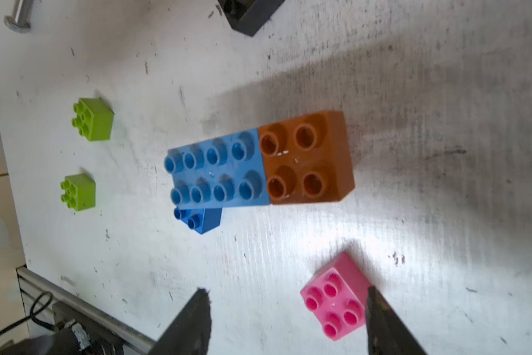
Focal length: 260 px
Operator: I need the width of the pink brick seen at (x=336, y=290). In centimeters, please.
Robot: around 3.6 centimetres
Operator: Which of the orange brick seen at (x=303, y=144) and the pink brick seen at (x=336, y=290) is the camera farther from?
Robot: the pink brick
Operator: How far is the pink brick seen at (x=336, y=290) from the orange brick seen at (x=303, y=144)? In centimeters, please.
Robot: around 8.5 centimetres
